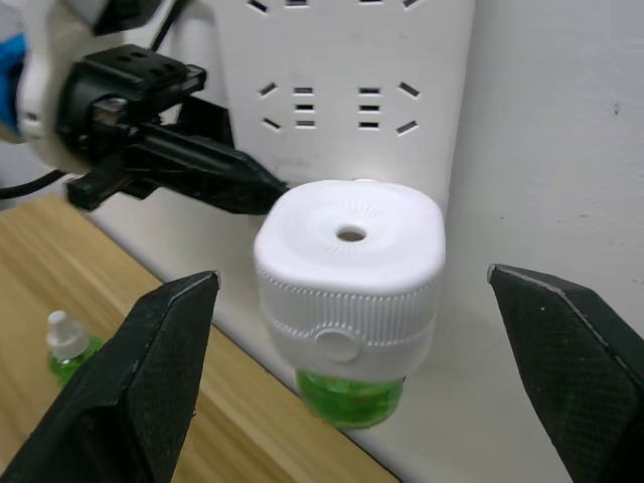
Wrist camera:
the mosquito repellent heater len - 8.8 centimetres
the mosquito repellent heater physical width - 5.0 centimetres
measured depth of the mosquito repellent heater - 10.2 centimetres
